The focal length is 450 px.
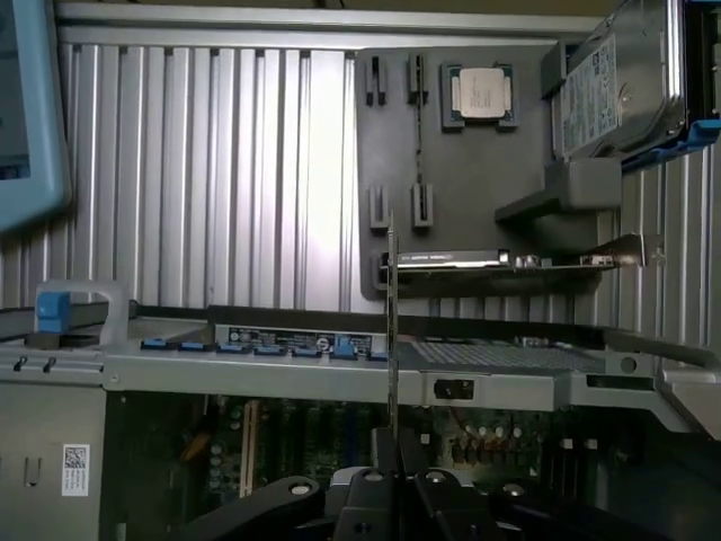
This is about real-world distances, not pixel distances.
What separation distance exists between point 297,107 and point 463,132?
0.146 meters

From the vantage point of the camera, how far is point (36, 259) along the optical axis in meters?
0.384

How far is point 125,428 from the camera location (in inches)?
9.51

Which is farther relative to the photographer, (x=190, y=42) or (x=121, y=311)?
(x=190, y=42)

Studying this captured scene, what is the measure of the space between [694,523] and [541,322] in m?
0.163

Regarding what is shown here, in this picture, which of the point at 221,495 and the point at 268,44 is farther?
the point at 268,44

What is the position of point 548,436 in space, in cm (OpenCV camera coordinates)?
(15.8, 13.5, 36.8)

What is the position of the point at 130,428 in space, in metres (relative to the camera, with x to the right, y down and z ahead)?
(-0.129, 0.086, 0.247)

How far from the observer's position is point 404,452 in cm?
12.7

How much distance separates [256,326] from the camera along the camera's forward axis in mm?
371

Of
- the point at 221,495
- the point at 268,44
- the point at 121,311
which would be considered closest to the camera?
the point at 121,311

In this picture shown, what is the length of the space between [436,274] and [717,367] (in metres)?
0.166

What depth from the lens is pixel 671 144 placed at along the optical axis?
24.1 cm

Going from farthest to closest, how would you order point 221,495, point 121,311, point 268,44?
1. point 268,44
2. point 221,495
3. point 121,311

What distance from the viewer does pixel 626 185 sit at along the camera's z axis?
39.3 centimetres

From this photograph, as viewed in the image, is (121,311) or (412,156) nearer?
(121,311)

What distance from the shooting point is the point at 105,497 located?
0.740 ft

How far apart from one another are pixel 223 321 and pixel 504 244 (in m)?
0.247

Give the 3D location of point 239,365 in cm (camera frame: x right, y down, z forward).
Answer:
(-5.9, 4.4, 21.7)

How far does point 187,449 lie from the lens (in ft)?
0.984

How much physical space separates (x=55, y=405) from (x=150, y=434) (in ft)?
0.223

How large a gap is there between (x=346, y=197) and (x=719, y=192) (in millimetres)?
333

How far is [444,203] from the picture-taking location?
1.248ft
